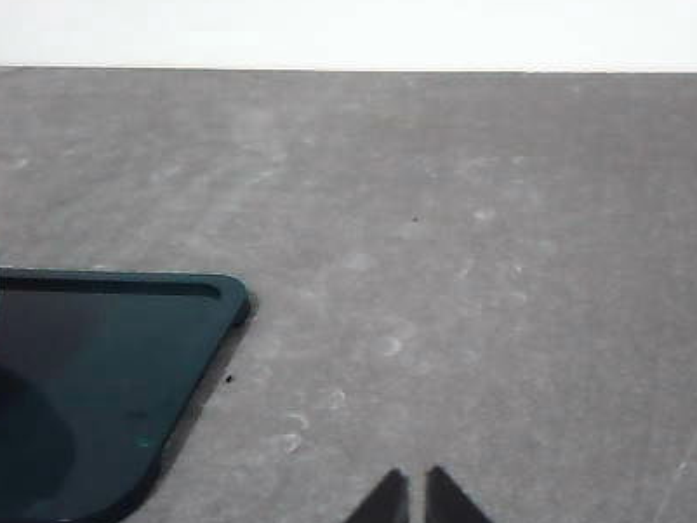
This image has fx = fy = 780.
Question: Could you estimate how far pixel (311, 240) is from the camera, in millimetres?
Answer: That's 446 mm.

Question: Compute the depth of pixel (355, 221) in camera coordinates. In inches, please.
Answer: Estimated at 18.3 in.

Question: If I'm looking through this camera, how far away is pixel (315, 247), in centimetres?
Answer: Somewhere near 43.9 cm.

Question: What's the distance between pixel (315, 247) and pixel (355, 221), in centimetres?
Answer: Straight line: 3.7 cm.

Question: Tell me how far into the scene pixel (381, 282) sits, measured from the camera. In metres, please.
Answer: Depth: 0.402 m.

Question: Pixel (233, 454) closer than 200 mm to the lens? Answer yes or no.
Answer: no

